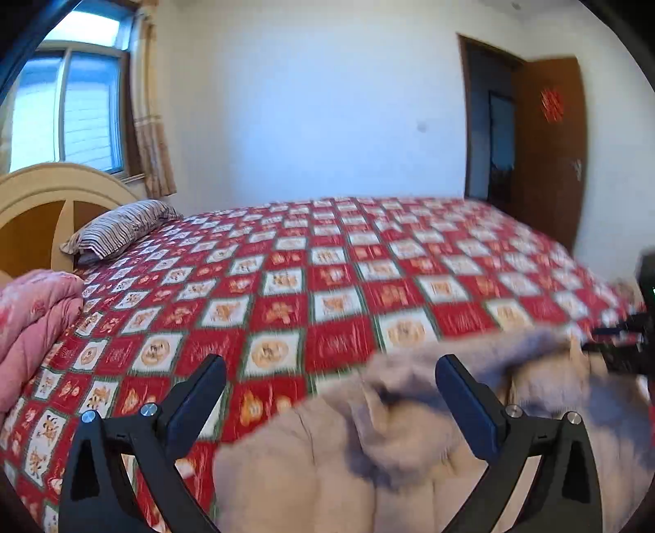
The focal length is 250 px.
Can you tell how much farther the camera is from point (181, 224) than from point (276, 430)?
Options: 81.9 centimeters | 20.7 centimeters | 10.4 centimeters | 41.2 centimeters
-> 81.9 centimeters
Give me the depth of point (457, 151).
Options: 349.8 centimeters | 91.3 centimeters | 684.4 centimeters | 178.7 centimeters
-> 178.7 centimeters
How far into the scene is point (344, 341), counting from the camera?
Options: 34.2 centimeters | 145.5 centimeters | 70.6 centimeters | 300.1 centimeters
-> 34.2 centimeters
What's the z-distance of point (348, 461) from the camera?
Options: 16.8 centimeters | 7.9 centimeters
-> 16.8 centimeters
Tell me how far into the scene point (488, 118) sits, measured from the camera.
Options: 592.1 centimeters | 134.1 centimeters | 1244.3 centimeters | 281.7 centimeters
-> 281.7 centimeters
Depth estimate for point (305, 171), please.
Options: 91.9 centimeters | 46.0 centimeters | 183.5 centimeters | 23.0 centimeters
-> 183.5 centimeters
